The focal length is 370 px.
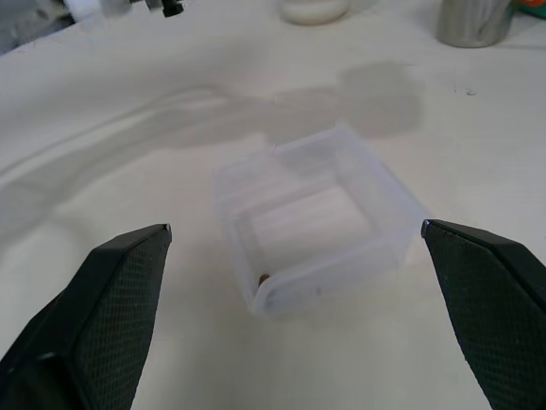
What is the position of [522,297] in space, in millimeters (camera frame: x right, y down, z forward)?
(44, 16, 65)

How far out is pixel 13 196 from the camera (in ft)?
1.080

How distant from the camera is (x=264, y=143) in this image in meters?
0.321

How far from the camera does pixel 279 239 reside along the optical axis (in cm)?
24.4

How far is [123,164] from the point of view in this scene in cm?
33.6

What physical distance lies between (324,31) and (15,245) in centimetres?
41.5

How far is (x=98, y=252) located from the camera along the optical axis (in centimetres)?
7.5

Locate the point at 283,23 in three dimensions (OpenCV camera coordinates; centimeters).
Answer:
(1.5, -25.7, 52.0)

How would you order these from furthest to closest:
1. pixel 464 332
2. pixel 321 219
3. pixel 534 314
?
pixel 321 219, pixel 464 332, pixel 534 314

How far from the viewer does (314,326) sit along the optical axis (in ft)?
0.608

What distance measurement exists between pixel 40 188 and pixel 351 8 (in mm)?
450

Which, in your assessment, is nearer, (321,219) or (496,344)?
(496,344)

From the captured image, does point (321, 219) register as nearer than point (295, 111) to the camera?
Yes

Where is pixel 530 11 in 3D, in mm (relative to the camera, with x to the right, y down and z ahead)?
(284, -213, 404)

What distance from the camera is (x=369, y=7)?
1.657ft

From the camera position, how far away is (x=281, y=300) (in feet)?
0.664

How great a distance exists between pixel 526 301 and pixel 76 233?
292 mm

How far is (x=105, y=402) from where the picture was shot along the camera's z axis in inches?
2.48

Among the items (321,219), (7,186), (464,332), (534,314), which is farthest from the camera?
(7,186)

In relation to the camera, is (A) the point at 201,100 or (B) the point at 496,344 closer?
(B) the point at 496,344

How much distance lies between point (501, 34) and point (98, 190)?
41.9 cm

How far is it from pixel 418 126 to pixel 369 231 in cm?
12.0

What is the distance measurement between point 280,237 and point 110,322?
0.183 metres
